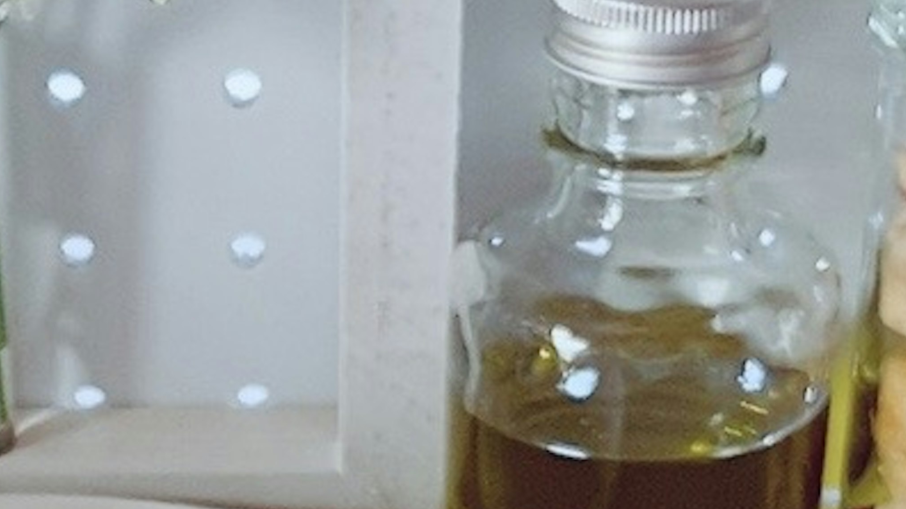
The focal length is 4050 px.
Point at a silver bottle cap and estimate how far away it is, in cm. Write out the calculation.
Pixel: (660, 12)
Edges: (555, 15), (772, 6)
Apparent size = √((772 − 555)² + (15 − 6)²) = 217 px
Physical size ≈ 3.0 cm
Distance from the camera = focal length × physical size / apparent size = 4050 × 3.0 / 217 = 56.0 cm
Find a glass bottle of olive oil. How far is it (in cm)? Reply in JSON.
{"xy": [645, 338], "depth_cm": 59.4}
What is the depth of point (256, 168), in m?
0.62
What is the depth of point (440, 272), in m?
0.60
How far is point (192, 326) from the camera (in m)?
0.64
